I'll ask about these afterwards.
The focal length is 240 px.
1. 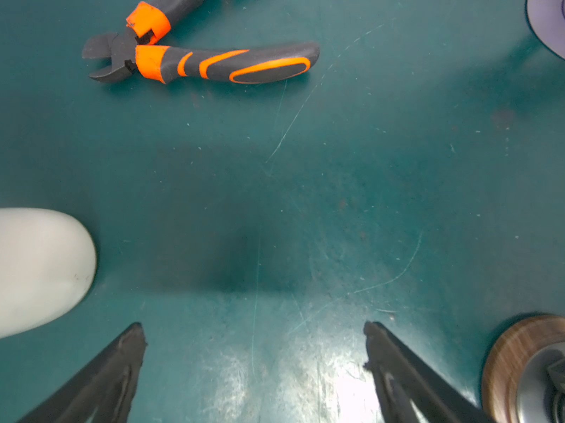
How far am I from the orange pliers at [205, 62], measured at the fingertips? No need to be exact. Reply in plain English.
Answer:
The orange pliers at [205, 62] are 15 centimeters away.
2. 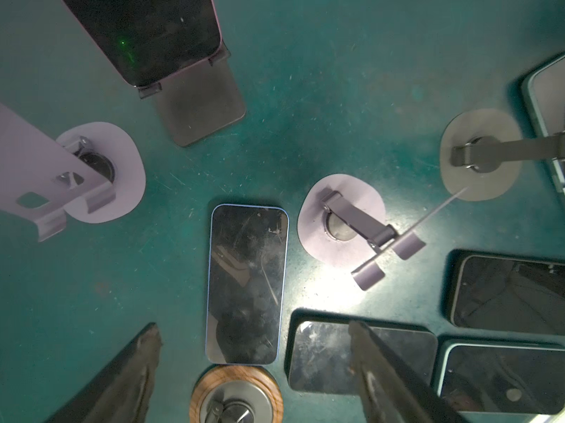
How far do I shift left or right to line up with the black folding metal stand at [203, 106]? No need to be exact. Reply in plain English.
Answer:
Around 4 centimeters left.
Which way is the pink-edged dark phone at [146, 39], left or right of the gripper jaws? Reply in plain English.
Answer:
Left for the pink-edged dark phone at [146, 39].
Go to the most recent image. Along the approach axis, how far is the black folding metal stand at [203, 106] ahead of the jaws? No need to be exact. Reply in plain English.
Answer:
17 centimeters in the pointing direction.
